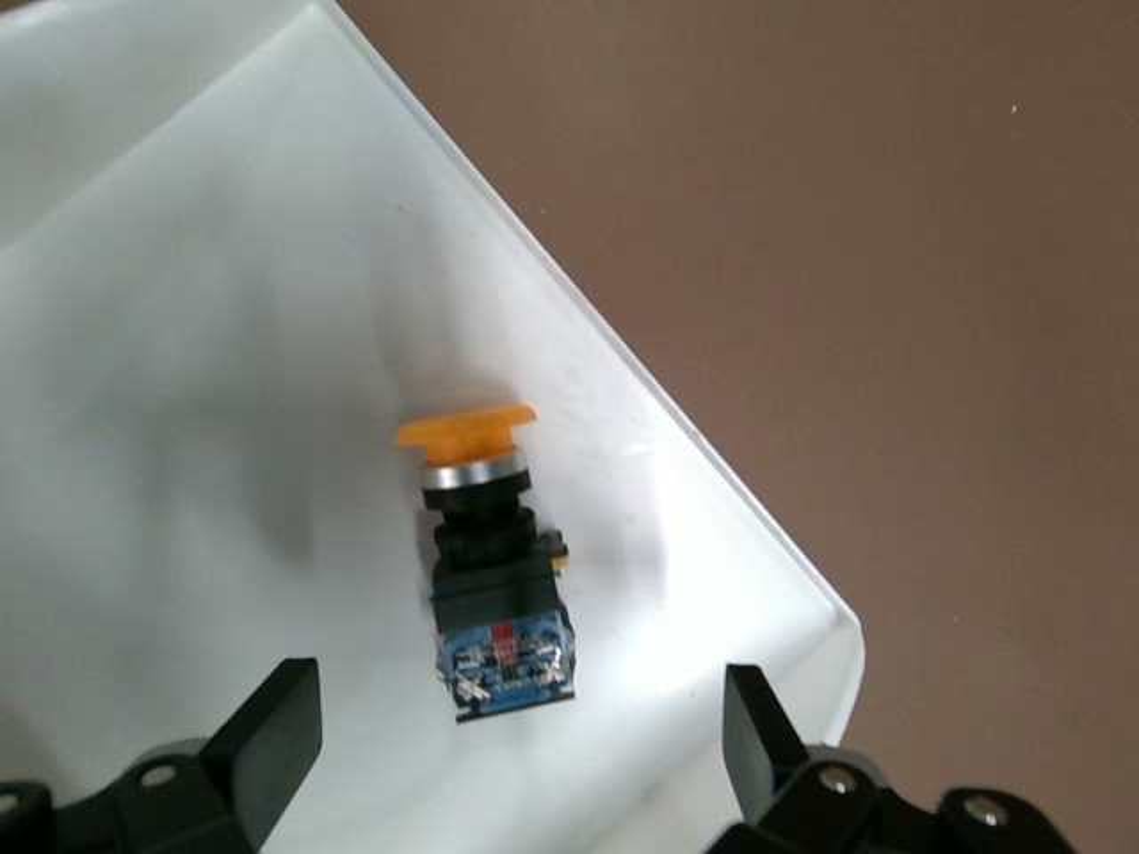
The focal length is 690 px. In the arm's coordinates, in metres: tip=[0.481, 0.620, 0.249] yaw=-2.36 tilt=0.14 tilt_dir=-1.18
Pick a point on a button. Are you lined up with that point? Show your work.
Button: at (486, 563)
Where the gripper would land: (528, 656)
Error right in the picture ≈ -0.011 m
Error up in the picture ≈ 0.024 m
Picture right, in the arm's axes = (cos(yaw), sin(yaw)) = (cos(-2.36), sin(-2.36)) = (-0.710, -0.704)
Picture up, in the arm's axes = (-sin(yaw), cos(yaw)) = (0.704, -0.710)
Move = error right × picture right + error up × picture up = -0.011 × (-0.710, -0.704) + 0.024 × (0.704, -0.710) = (0.025, -0.009) m
Target = tip + move = (0.481, 0.620) + (0.025, -0.009) = (0.506, 0.611) m
Length of the move = √(0.025² + (-0.009)²) = 0.027 m
Lined up (within 0.02 m)? 0.027 ≥ 0.02, so no
